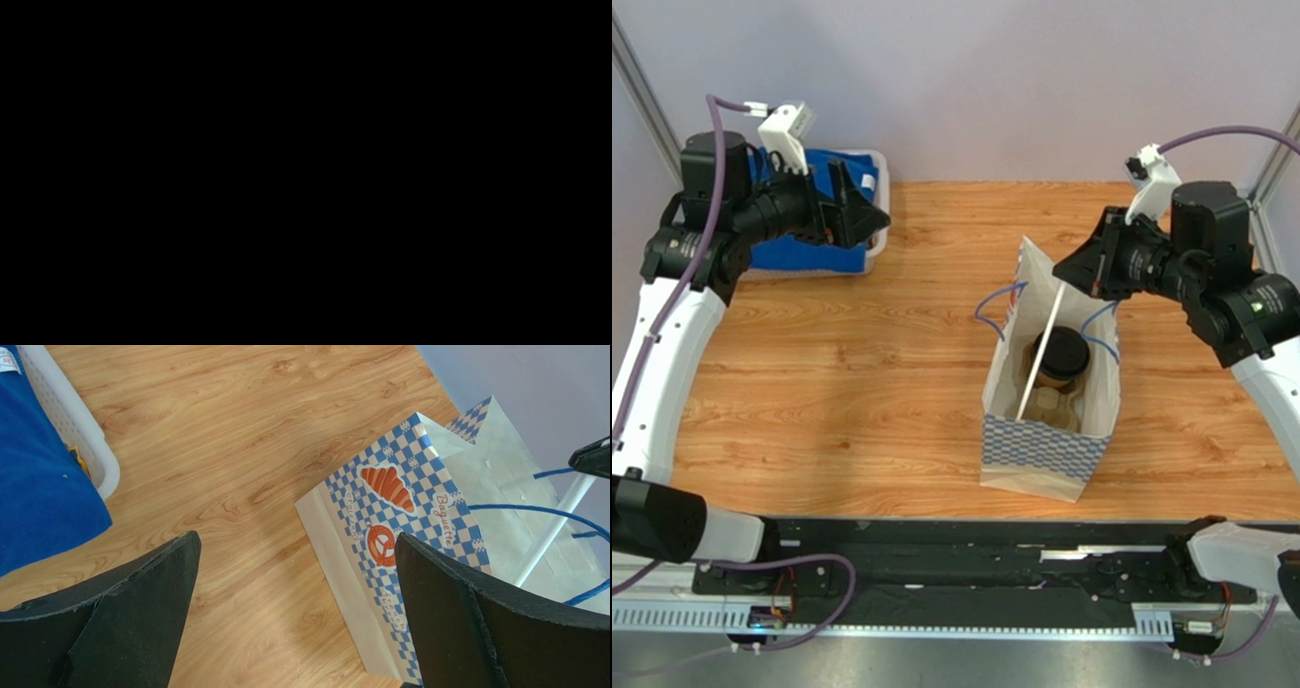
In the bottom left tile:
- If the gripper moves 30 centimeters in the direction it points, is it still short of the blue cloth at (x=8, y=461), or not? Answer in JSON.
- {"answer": false}
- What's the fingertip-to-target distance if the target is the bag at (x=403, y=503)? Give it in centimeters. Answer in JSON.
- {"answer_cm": 24.4}
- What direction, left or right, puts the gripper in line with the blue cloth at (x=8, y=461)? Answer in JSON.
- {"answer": "left"}
